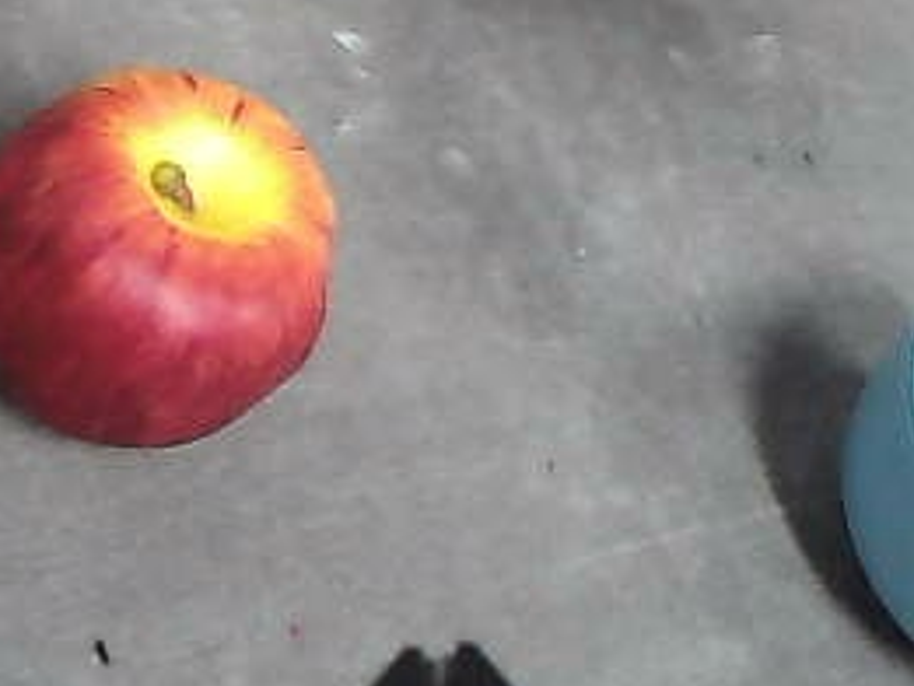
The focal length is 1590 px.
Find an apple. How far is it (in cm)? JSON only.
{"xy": [148, 260], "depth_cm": 29.4}
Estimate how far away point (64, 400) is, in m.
0.310
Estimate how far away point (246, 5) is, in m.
0.429
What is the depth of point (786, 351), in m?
0.478
